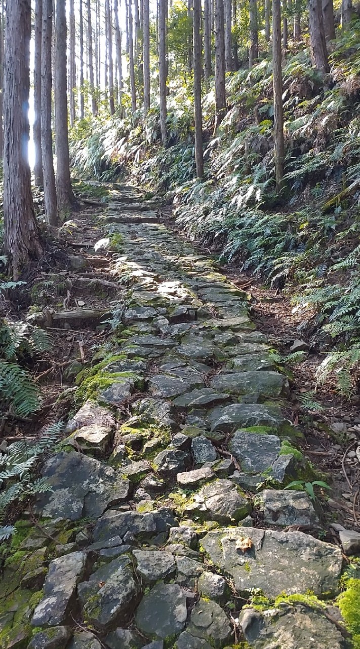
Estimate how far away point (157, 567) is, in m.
1.894
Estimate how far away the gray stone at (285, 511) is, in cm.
215.8
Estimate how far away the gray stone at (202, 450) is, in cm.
268.6
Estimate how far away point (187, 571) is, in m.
1.863
